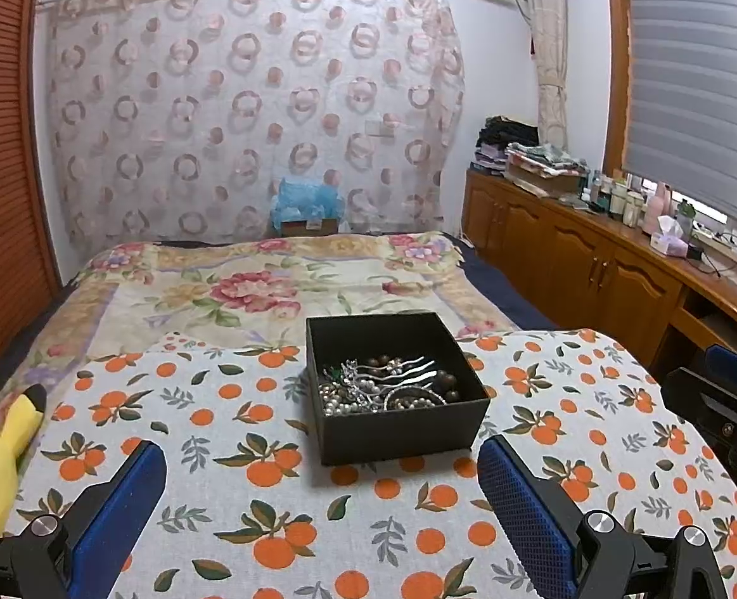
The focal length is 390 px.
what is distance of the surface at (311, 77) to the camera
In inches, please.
Maybe 71.3 inches.
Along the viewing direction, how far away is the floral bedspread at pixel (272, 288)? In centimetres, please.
114.9 centimetres from the camera.
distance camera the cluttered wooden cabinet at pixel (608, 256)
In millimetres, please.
That's 1345 millimetres.
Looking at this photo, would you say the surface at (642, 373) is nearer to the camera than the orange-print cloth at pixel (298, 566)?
Nope
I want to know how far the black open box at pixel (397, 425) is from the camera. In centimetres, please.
Roughly 26.6 centimetres from the viewpoint.
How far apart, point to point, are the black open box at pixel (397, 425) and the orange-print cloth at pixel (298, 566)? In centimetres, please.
It comes to 11.9 centimetres.
